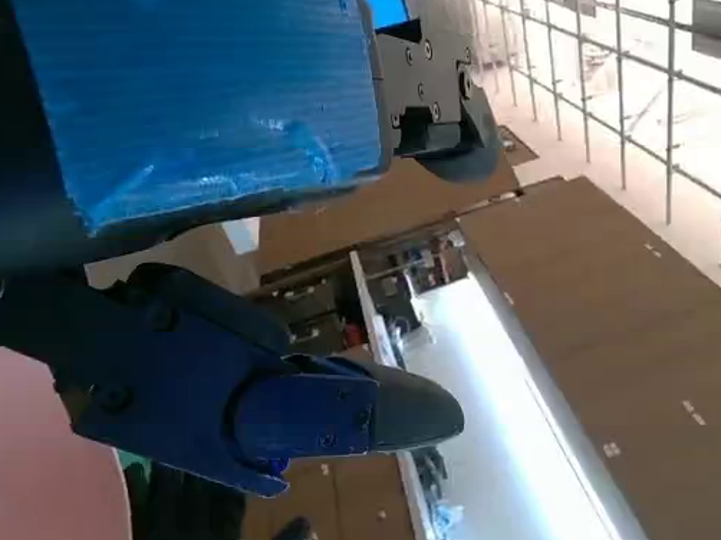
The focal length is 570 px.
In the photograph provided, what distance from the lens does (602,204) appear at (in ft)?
9.915

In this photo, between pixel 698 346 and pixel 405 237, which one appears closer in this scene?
pixel 698 346

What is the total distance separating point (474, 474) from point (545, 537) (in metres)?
0.417

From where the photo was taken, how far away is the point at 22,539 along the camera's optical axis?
0.333m

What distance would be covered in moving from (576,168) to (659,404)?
236.5cm

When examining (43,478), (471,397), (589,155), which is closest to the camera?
(43,478)

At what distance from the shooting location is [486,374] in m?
2.959

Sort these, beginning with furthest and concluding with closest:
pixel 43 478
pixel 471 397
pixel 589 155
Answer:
pixel 589 155 > pixel 471 397 > pixel 43 478

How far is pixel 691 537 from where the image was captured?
1.569 m

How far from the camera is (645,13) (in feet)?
10.664

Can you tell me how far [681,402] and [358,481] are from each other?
1.223 meters

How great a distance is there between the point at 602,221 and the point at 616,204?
0.178 metres

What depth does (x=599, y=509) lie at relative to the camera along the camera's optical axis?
76.33 inches

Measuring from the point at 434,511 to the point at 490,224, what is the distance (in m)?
1.641

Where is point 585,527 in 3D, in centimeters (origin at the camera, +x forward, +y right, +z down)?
(214.6, 89.3, 102.6)

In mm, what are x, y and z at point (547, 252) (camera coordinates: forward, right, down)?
(2854, 965, -92)

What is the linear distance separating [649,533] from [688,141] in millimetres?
2447

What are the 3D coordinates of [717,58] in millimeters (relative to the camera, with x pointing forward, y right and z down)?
(2781, 1818, -1082)

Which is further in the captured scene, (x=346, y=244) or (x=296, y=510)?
(x=346, y=244)

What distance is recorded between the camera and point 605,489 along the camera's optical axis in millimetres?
1862

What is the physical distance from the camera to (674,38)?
3075 millimetres

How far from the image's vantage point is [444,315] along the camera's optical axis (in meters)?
3.451
